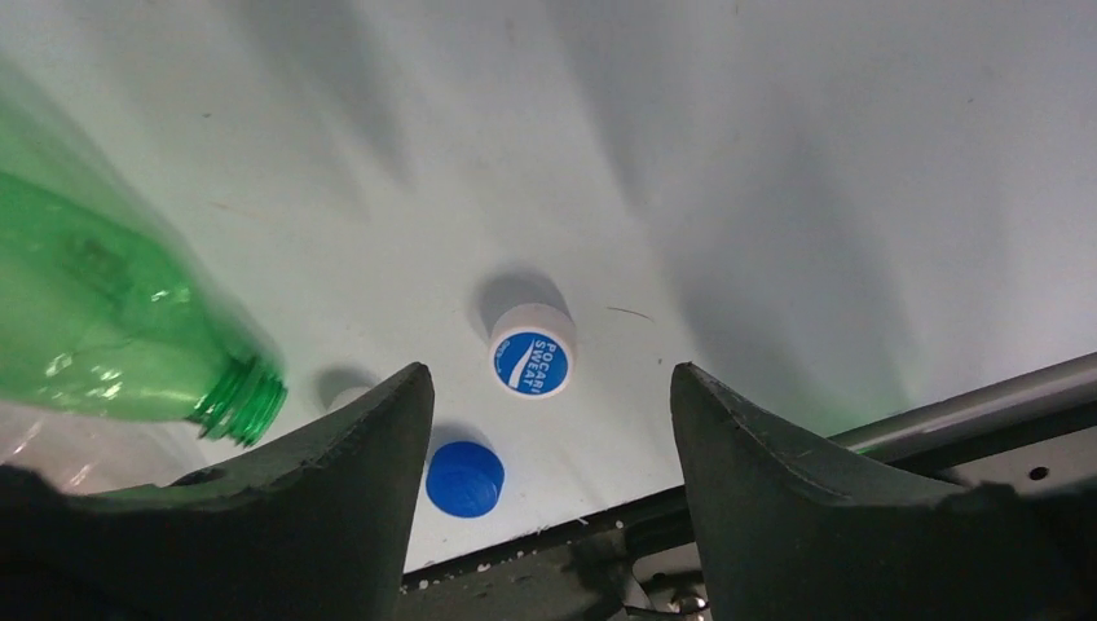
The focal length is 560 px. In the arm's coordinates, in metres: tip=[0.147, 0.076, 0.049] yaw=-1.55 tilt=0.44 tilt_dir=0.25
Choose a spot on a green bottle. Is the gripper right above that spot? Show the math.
Green bottle: pixel (119, 349)
Spot straight below the gripper: (565, 307)
Gap right in the picture: about -0.143 m
Gap up in the picture: about -0.006 m
Picture right, in the arm's axes = (cos(yaw), sin(yaw)) = (cos(-1.55), sin(-1.55)) = (0.021, -1.000)
Picture up, in the arm's axes = (-sin(yaw), cos(yaw)) = (1.000, 0.021)
Move = gap right * picture right + gap up * picture up = -0.143 * (0.021, -1.000) + (-0.006) * (1.000, 0.021) = (-0.009, 0.143) m
New position = tip + move = (0.147, 0.076) + (-0.009, 0.143) = (0.138, 0.219) m
Length of the move = sqrt((-0.009)^2 + 0.143^2) = 0.143 m
Lined up (within 0.02 m)? 0.143 >= 0.02, so no
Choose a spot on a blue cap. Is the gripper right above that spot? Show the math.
Blue cap: pixel (466, 466)
Spot straight below the gripper: (565, 307)
Gap right in the picture: about -0.038 m
Gap up in the picture: about -0.065 m
Picture right, in the arm's axes = (cos(yaw), sin(yaw)) = (cos(-1.55), sin(-1.55)) = (0.021, -1.000)
Picture up, in the arm's axes = (-sin(yaw), cos(yaw)) = (1.000, 0.021)
Move = gap right * picture right + gap up * picture up = -0.038 * (0.021, -1.000) + (-0.065) * (1.000, 0.021) = (-0.066, 0.037) m
New position = tip + move = (0.147, 0.076) + (-0.066, 0.037) = (0.081, 0.113) m
Length of the move = sqrt((-0.066)^2 + 0.037^2) = 0.076 m
Lined up (within 0.02 m)? 0.076 >= 0.02, so no
